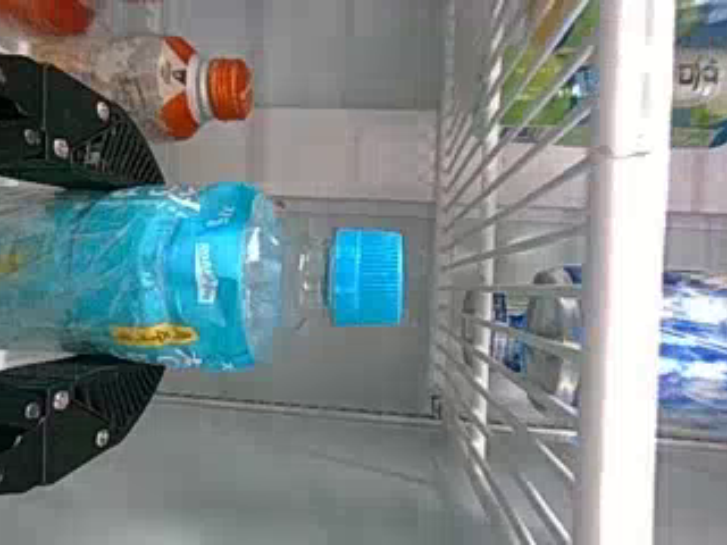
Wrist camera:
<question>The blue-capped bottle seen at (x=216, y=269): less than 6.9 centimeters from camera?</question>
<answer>no</answer>
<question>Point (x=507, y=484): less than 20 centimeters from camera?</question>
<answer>no</answer>
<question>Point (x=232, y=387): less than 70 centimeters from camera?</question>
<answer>yes</answer>
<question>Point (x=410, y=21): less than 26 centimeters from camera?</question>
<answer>no</answer>
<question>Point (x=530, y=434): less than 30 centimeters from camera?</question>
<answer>yes</answer>
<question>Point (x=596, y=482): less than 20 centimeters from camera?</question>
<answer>yes</answer>
